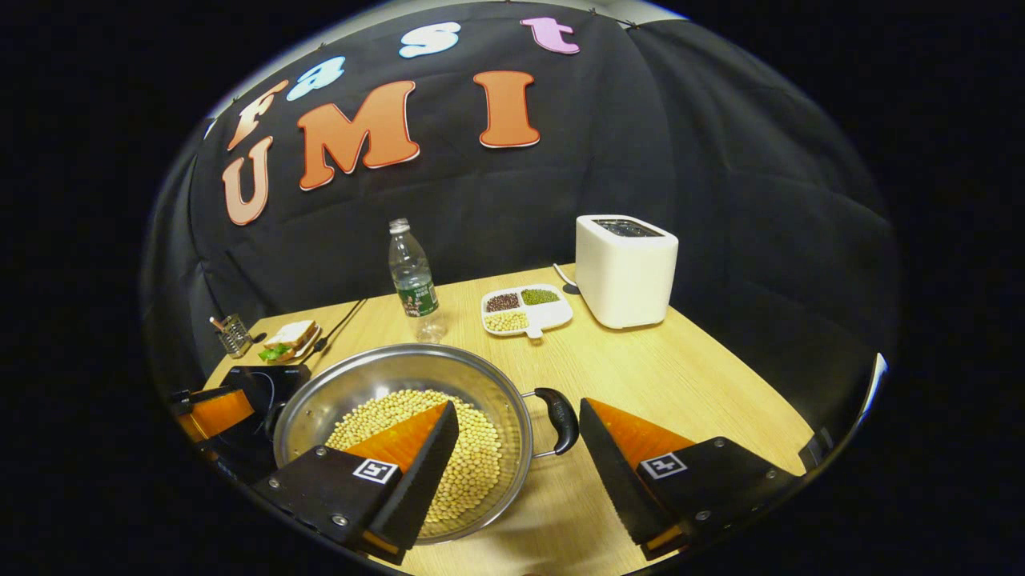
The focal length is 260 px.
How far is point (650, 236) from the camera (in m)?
0.319
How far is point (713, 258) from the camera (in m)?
0.552
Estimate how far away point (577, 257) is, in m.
0.473
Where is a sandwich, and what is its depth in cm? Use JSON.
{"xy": [297, 333], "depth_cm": 37.5}
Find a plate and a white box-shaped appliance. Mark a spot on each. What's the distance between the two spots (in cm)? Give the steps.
Plate: pixel (549, 314), depth ~ 41.4 cm
White box-shaped appliance: pixel (625, 249), depth ~ 29.7 cm
Gap across the image ~ 13.1 cm
Depth gap = 41.4 - 29.7 = 11.7 cm
Total distance = sqrt(gap across the image**2 + depth gap**2) = sqrt(13.1**2 + 11.7**2) = 17.6 cm
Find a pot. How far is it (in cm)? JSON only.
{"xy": [403, 366], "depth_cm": 27.6}
